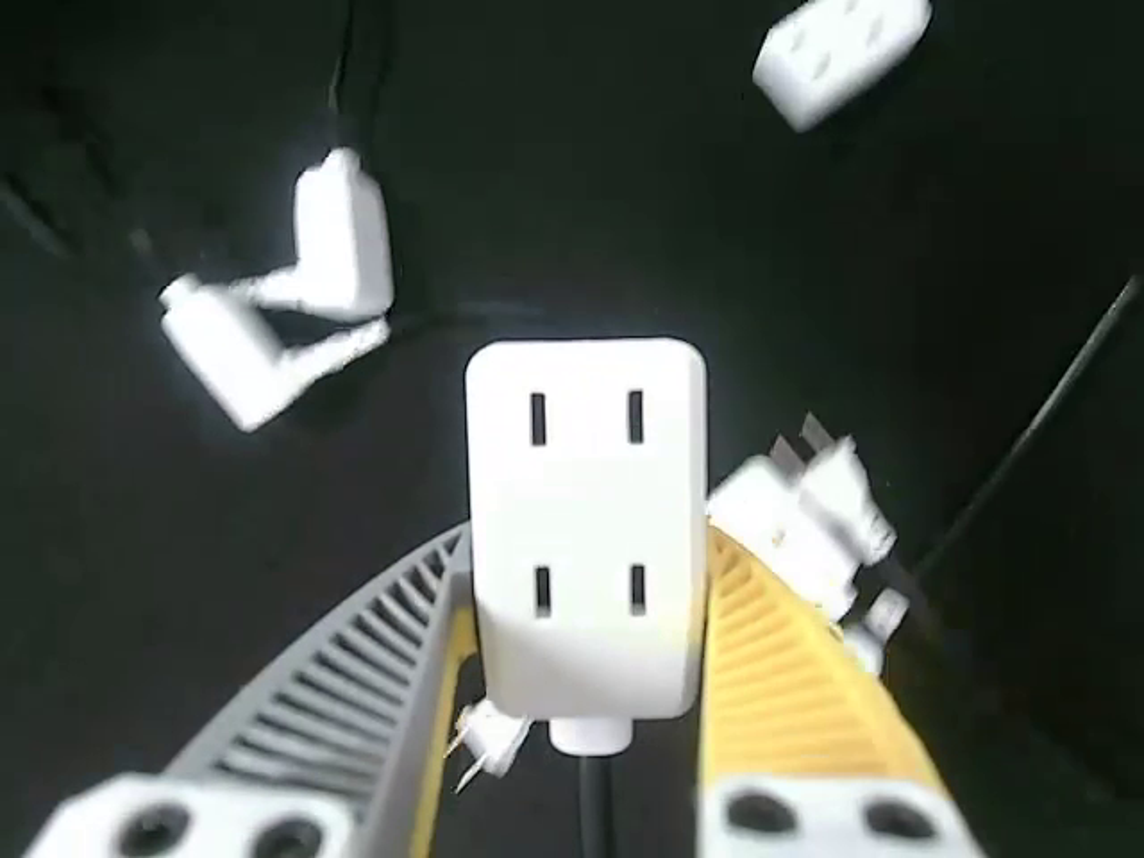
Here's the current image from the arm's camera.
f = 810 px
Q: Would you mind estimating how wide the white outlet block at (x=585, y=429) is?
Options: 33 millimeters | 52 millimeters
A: 33 millimeters
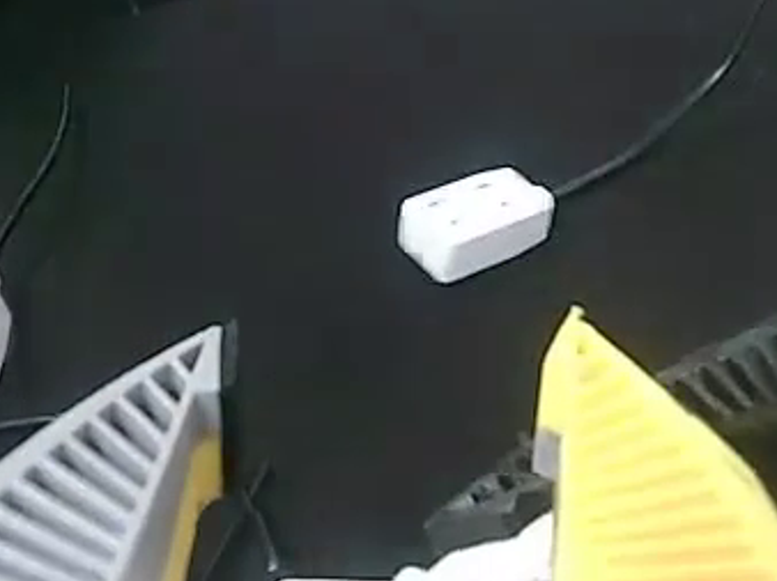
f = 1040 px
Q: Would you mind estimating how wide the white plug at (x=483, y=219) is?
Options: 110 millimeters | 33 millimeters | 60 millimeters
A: 33 millimeters
